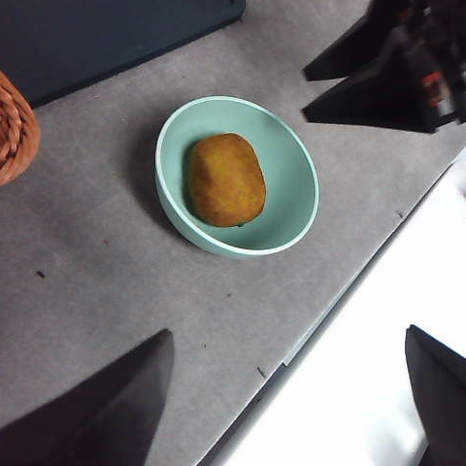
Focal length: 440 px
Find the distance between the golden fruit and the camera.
Looks like 30.7 centimetres.
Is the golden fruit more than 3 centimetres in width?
Yes.
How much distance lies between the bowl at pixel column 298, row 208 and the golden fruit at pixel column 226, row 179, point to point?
Straight line: 6.2 centimetres.
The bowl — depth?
Roughly 33.8 centimetres.
